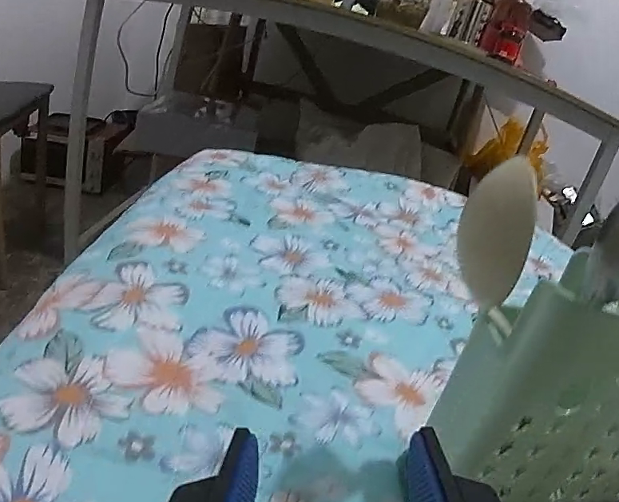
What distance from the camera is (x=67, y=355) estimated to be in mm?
242

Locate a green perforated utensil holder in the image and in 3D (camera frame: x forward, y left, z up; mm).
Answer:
(591,397), at (171, -116, -56)

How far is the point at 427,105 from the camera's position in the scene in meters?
1.781

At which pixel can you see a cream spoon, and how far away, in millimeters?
[495,241], 165 millimeters

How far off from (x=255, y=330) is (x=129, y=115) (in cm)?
179.2

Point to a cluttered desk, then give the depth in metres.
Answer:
(327, 5), 0.791 metres

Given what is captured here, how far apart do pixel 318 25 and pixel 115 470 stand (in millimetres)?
832

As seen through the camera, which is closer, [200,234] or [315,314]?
[315,314]

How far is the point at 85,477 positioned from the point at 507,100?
2058 mm

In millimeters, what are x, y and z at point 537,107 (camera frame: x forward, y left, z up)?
(833, -423, 285)

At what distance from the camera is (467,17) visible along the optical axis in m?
1.140

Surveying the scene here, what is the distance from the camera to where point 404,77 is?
1.723 m

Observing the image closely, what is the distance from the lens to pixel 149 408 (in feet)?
0.747

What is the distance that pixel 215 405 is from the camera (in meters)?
0.242

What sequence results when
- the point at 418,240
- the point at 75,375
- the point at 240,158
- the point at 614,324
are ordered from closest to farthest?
1. the point at 614,324
2. the point at 75,375
3. the point at 418,240
4. the point at 240,158

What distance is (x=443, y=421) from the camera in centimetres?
21.4

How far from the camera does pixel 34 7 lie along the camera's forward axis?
4.273ft

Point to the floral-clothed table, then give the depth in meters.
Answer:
[168,349], 0.269 meters

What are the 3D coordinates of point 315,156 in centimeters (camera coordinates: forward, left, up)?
(127.1, -1.6, 24.9)

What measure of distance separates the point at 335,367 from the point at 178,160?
95.2 centimetres

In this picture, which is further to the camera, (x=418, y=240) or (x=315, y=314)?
(x=418, y=240)
